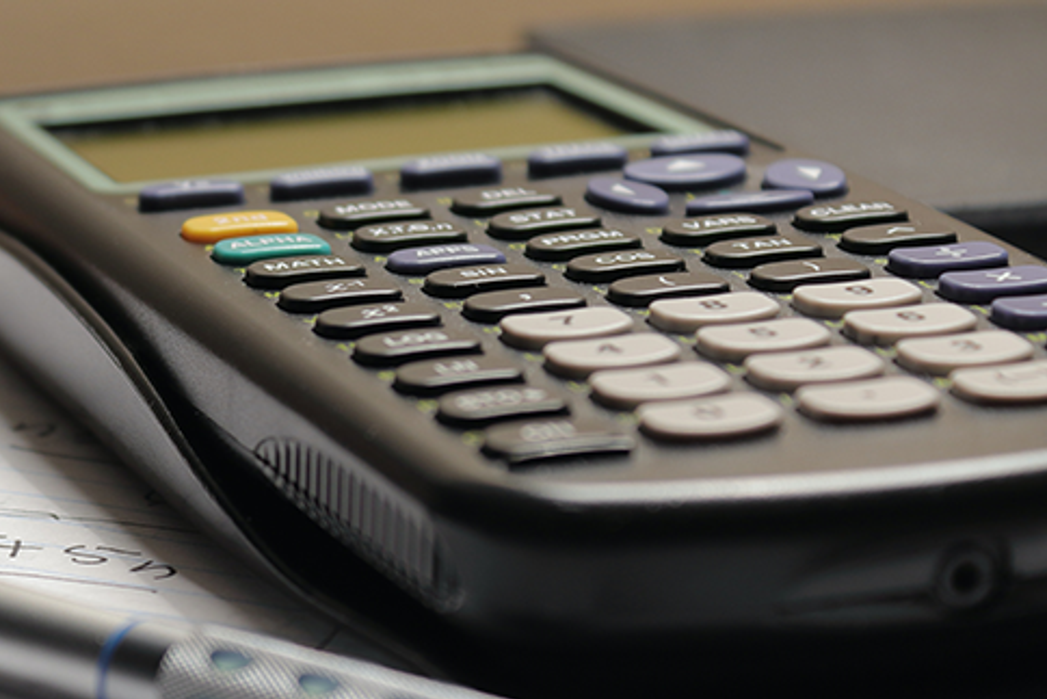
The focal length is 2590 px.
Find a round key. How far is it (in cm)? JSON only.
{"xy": [868, 399], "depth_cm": 19.1}
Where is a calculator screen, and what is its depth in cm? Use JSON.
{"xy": [338, 135], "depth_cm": 28.1}
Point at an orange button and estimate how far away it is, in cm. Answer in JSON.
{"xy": [236, 226], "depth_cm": 23.6}
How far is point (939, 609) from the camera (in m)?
0.181
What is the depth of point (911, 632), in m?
0.181
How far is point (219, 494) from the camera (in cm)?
21.2
